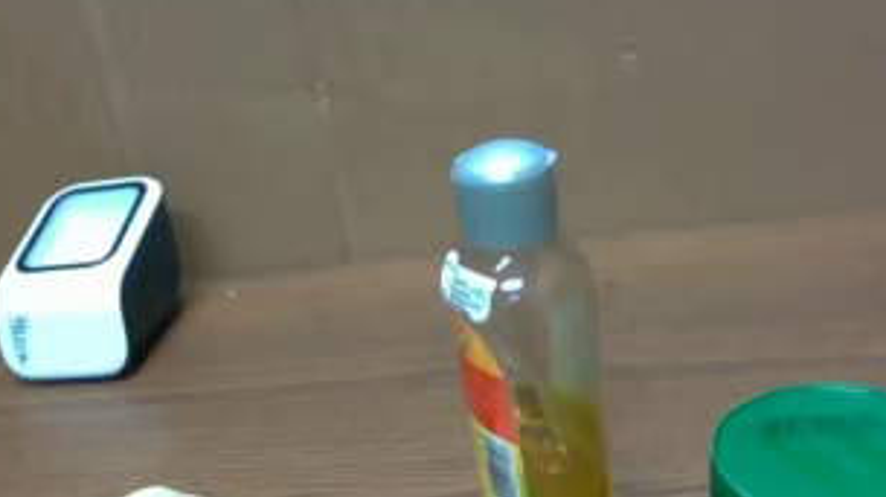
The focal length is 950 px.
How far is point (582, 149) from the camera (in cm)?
59.0
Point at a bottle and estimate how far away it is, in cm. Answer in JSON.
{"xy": [518, 274], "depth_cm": 28.6}
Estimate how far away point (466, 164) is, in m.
0.285
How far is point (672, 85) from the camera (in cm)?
56.1
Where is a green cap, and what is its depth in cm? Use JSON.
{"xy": [840, 460], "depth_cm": 25.3}
